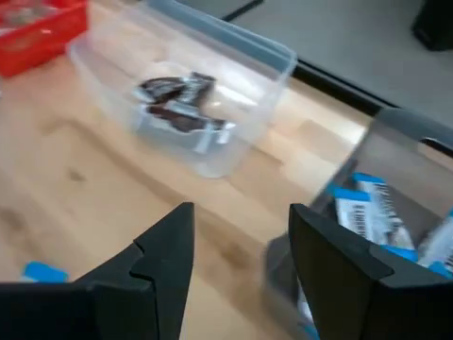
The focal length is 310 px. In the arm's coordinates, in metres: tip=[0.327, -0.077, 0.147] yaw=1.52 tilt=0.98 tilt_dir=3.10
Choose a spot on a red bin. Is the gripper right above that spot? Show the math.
Red bin: at (15, 51)
Where the gripper would land: (237, 310)
Error right in the picture ≈ -0.262 m
Error up in the picture ≈ 0.280 m
Picture right, in the arm's axes = (cos(yaw), sin(yaw)) = (cos(1.52), sin(1.52)) = (0.051, 0.999)
Picture up, in the arm's axes = (-sin(yaw), cos(yaw)) = (-0.999, 0.051)
Move = error right · picture right + error up · picture up = -0.262 · (0.051, 0.999) + 0.280 · (-0.999, 0.051) = (-0.293, -0.247) m
Target = tip + move = (0.327, -0.077) + (-0.293, -0.247) = (0.034, -0.324) m
Length of the move = √((-0.293)² + (-0.247)²) = 0.383 m
Lined up (within 0.02 m)? 0.383 ≥ 0.02, so no
